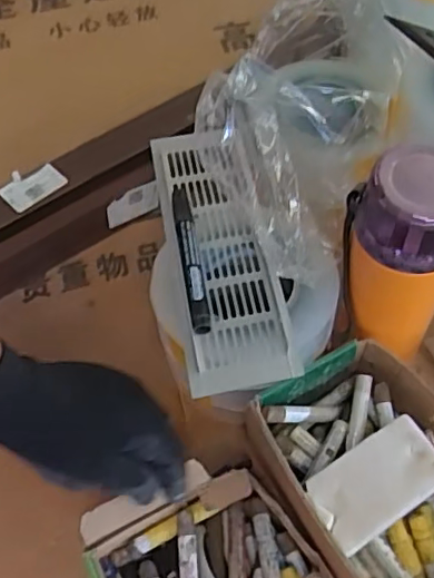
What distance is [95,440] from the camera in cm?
39.1

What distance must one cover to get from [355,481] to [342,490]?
1.1cm

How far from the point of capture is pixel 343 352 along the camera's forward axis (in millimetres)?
492

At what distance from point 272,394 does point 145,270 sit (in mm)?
241

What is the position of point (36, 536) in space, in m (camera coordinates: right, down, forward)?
(-0.141, 0.196, 0.528)

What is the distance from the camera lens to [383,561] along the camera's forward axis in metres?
0.434

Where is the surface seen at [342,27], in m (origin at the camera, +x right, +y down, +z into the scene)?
(0.116, -0.241, 0.575)

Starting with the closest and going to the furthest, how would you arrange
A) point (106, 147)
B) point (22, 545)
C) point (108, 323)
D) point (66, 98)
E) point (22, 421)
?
point (22, 421)
point (22, 545)
point (108, 323)
point (106, 147)
point (66, 98)

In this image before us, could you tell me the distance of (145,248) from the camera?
2.238 feet

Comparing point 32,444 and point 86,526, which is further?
point 86,526

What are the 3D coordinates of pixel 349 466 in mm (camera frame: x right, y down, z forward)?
(96, 127, 448)

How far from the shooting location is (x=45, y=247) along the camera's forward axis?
0.655 meters

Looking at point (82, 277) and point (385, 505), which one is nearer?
point (385, 505)

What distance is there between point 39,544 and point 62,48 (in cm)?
62.9

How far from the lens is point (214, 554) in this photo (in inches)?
18.92

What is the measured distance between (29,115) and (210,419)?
1.544 feet

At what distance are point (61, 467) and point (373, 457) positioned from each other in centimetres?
21.3

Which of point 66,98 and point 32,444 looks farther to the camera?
point 66,98

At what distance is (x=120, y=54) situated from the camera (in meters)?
0.872

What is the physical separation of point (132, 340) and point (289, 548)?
9.37 inches

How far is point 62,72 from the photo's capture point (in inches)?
33.58

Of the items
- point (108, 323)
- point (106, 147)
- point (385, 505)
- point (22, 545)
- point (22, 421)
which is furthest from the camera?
point (106, 147)

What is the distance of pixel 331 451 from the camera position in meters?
0.482
